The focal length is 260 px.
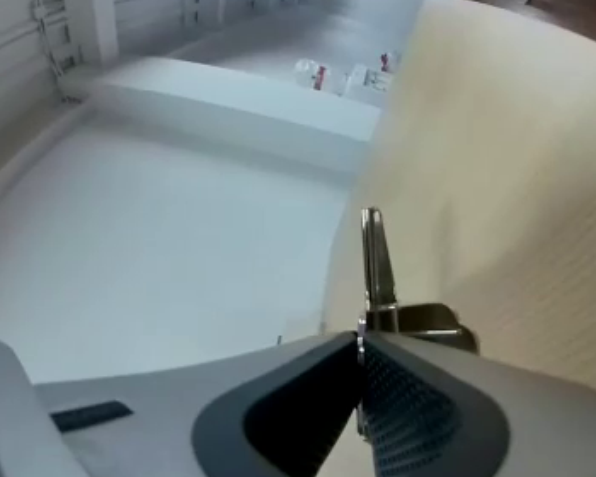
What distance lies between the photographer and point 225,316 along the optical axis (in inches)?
35.06

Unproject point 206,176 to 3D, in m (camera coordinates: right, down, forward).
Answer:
(-0.444, -0.286, 1.221)

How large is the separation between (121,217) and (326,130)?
1.00 metres

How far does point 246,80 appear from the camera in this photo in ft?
4.46

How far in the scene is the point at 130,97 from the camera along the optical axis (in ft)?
4.12

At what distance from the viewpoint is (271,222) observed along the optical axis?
112.0 cm

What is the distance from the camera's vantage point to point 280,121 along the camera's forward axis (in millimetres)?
1191

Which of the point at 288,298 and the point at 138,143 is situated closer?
the point at 288,298

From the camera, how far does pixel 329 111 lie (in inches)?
50.55

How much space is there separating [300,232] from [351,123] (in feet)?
2.14

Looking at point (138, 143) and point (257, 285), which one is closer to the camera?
point (257, 285)

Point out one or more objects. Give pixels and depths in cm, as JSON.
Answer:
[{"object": "white wall", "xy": [157, 242], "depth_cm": 100.8}]

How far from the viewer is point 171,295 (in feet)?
2.98

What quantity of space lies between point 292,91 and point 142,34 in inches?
64.82

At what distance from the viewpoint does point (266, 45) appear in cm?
220.7

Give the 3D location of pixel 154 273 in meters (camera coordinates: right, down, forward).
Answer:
(-0.531, 0.137, 0.942)

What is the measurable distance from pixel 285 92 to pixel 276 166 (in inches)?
17.84
